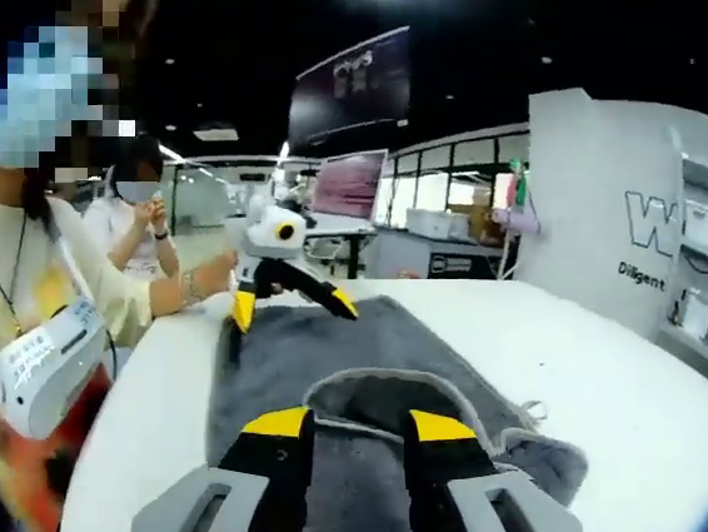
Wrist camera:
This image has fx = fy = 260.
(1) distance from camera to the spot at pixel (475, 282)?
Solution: The camera is 85.7 cm from the spot at pixel (475, 282).
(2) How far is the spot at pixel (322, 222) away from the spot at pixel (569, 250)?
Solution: roughly 239.8 cm
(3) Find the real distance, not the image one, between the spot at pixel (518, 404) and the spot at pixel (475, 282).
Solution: Approximately 66.7 cm.
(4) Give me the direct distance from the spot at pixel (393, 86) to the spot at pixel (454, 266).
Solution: Just about 196.6 cm.
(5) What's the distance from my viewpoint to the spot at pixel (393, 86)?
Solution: The depth is 60.8 cm.
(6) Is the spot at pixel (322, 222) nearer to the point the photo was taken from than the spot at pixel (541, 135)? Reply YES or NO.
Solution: YES
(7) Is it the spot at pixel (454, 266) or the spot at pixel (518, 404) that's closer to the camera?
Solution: The nearer one is the spot at pixel (518, 404).
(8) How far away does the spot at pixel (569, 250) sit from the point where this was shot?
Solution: It's about 188.6 cm away.
